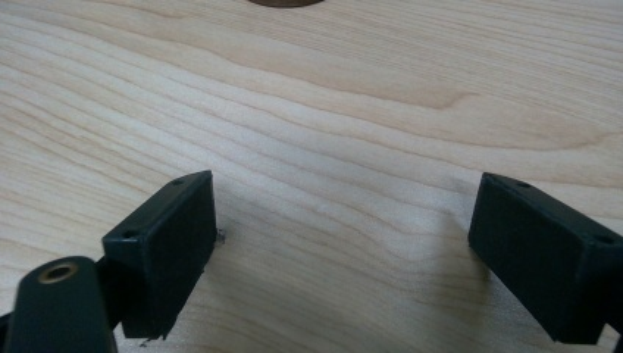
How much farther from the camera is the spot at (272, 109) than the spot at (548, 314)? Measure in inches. 2.4 inches.
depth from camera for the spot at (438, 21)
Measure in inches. 5.9 inches.
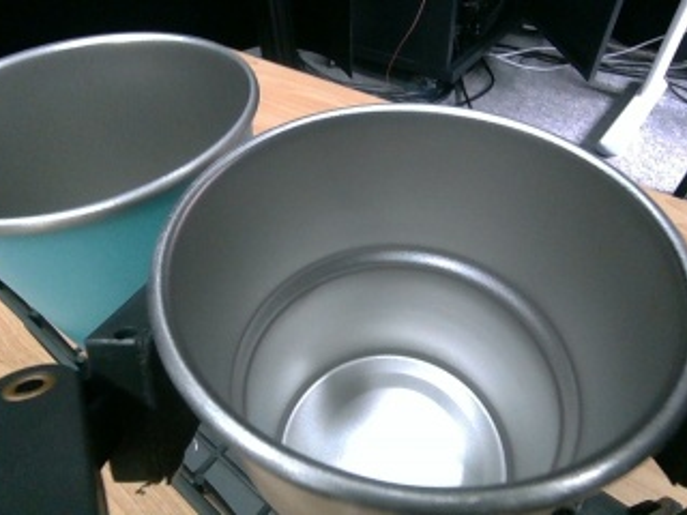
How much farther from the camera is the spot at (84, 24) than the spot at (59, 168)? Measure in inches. 35.6 inches.
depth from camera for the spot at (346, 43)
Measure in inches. 60.7 inches.
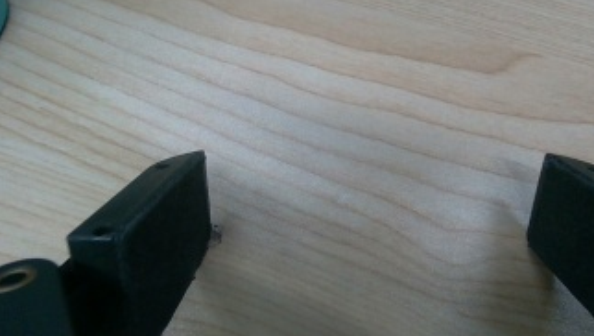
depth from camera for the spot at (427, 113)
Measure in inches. 4.6 inches.
